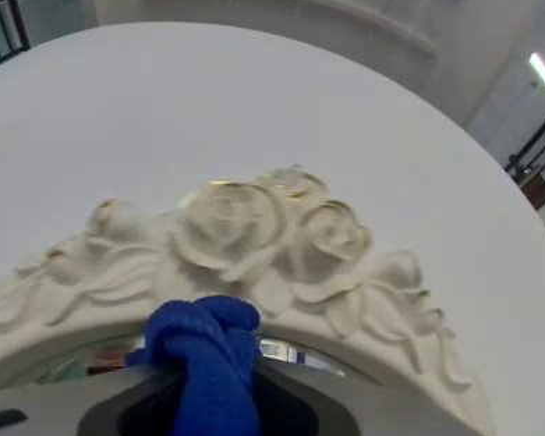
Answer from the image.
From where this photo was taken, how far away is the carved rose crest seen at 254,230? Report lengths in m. 0.082 m
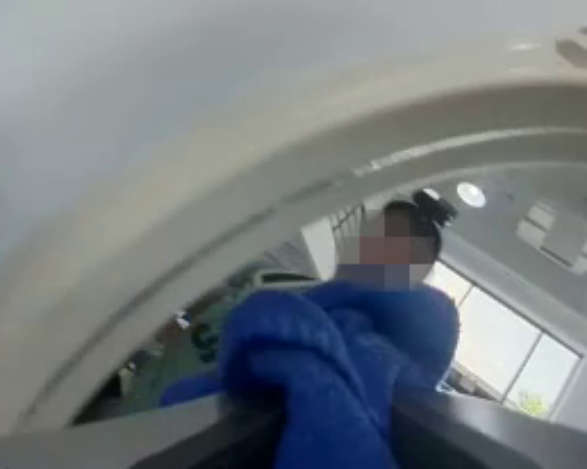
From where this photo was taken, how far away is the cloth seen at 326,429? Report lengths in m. 0.079 m
